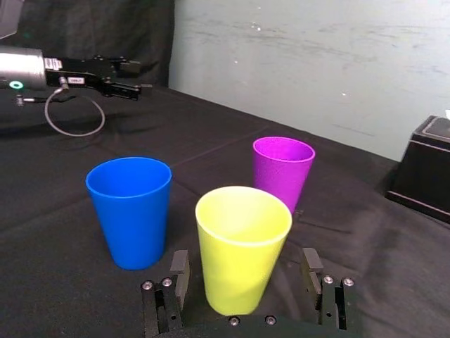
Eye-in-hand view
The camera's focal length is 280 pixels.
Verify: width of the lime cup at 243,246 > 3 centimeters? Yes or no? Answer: Yes
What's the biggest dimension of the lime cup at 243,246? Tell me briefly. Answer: 9.4 centimeters or so.
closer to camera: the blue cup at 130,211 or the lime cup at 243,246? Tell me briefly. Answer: Pretty sure it's the lime cup.
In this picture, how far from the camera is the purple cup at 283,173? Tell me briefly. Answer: About 26.5 centimeters from the camera.
